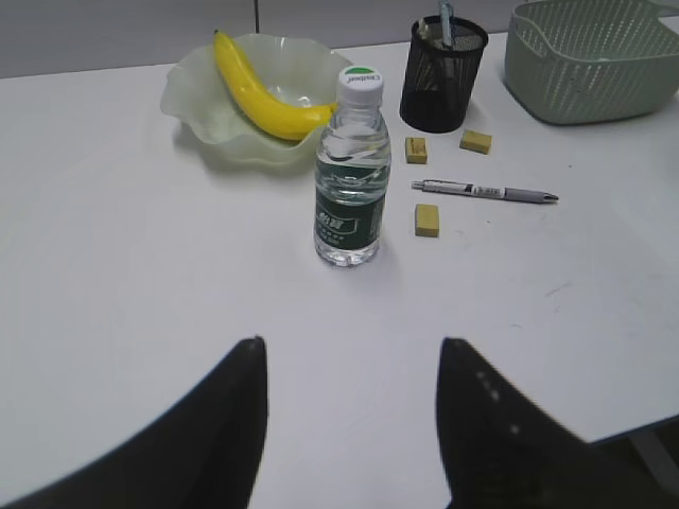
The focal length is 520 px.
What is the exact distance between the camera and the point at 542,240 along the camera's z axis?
1.613ft

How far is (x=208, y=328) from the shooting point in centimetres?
40.5

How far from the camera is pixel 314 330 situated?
41.0 centimetres

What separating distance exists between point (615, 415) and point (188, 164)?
436 mm

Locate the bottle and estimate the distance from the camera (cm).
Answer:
(352, 181), 38.5 cm

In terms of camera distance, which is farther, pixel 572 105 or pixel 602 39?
pixel 602 39

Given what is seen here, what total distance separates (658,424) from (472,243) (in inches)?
7.78

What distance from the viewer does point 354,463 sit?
34.2 centimetres

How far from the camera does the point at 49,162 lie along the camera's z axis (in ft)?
1.724

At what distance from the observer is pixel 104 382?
0.371 m

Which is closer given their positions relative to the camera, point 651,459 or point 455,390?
point 455,390

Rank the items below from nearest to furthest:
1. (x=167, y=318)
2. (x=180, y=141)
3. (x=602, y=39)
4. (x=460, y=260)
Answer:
(x=167, y=318) < (x=460, y=260) < (x=180, y=141) < (x=602, y=39)

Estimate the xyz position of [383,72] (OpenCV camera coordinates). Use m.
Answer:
(0.057, -0.214, 0.687)

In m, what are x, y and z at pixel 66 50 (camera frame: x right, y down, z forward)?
(-0.324, -0.219, 0.623)

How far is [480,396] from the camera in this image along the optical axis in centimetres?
9.0

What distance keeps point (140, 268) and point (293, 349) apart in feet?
0.498

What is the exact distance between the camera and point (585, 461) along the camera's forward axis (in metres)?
0.072

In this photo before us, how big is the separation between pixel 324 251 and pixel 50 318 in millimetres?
219
